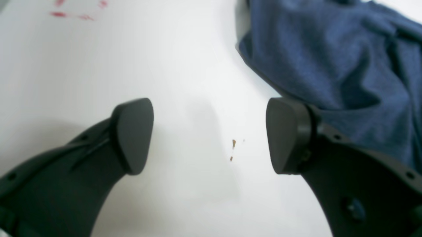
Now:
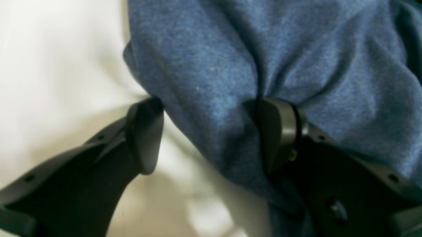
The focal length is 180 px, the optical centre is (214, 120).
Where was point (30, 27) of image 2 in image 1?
[180, 32]
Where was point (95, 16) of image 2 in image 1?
[212, 33]
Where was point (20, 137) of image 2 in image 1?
[172, 75]
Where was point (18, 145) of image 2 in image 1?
[171, 78]
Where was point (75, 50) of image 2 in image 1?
[201, 45]
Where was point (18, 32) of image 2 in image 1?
[175, 33]
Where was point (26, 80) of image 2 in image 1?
[177, 53]
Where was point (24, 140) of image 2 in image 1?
[173, 76]
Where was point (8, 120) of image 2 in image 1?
[166, 68]
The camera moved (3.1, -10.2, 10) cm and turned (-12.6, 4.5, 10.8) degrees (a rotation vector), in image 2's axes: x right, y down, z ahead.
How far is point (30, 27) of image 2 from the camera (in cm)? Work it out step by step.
Same point in image 1: (180, 32)
Lens distortion: too large to triangulate
Estimated depth ~ 11.9 cm
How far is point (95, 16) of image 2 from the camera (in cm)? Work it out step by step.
Same point in image 1: (212, 33)
Lens distortion: small
Without the rotation = (212, 33) rotated by (12.6, -4.5, -10.8) degrees = (173, -20)
Disparity in x = 173 - 95 = 78 px
Pixels from centre = 173 - 214 = -41 px
Depth = (focal length * move right - pixels from centre * move ahead) / disparity = (180 * 3.1 - (-41) * 10) / 78 = (558 - (-410)) / 78 = 968 / 78 = 12.4 cm
